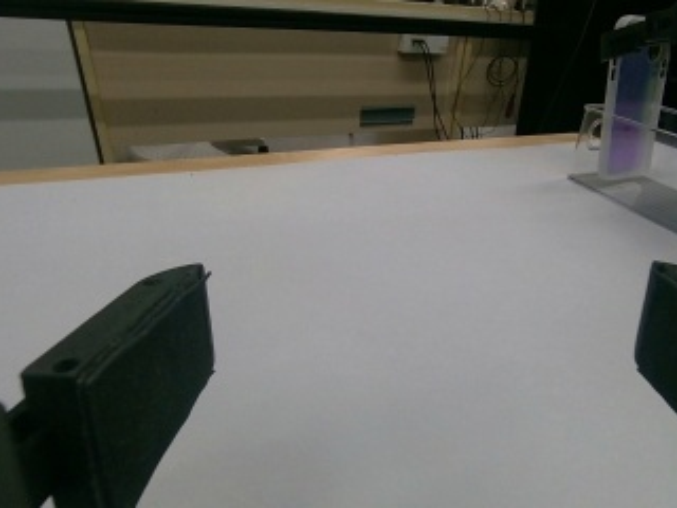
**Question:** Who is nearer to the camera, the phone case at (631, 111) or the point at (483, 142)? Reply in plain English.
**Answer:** I'd say the phone case at (631, 111).

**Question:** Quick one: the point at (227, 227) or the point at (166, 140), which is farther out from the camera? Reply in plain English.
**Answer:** The point at (166, 140), it's more distant.

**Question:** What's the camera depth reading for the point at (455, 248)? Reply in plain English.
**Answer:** 32.1 centimeters, roughly.

